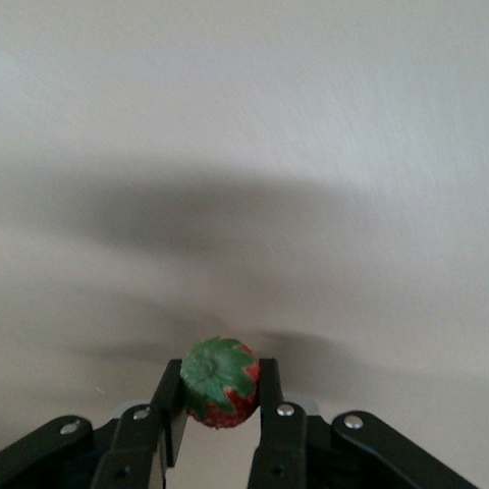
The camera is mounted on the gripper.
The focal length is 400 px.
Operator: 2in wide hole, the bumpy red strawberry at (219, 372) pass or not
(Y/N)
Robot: Y
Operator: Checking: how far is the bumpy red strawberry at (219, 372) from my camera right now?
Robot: Roughly 13.4cm
